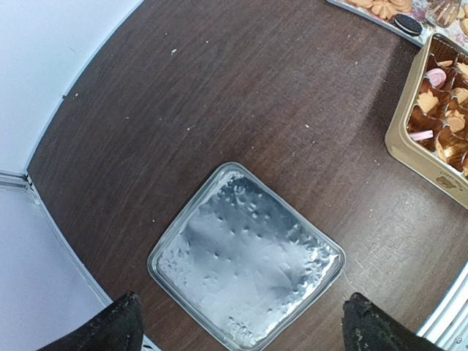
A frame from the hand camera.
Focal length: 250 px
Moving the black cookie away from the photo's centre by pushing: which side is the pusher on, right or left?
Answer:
Left
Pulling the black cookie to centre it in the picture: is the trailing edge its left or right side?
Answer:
Right
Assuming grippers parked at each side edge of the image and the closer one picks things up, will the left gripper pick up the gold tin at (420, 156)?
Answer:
No
